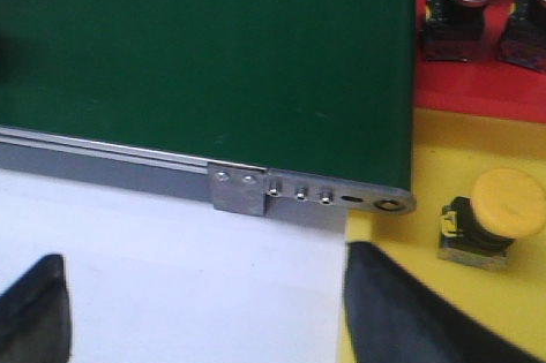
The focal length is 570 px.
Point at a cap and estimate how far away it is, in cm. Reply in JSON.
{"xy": [510, 206], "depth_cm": 28.5}
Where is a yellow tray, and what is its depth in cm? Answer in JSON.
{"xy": [523, 302], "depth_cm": 33.3}
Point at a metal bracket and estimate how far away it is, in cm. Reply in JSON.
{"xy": [236, 184], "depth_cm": 33.2}
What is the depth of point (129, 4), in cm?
37.3
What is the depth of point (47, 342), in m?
0.098
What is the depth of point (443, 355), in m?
0.074
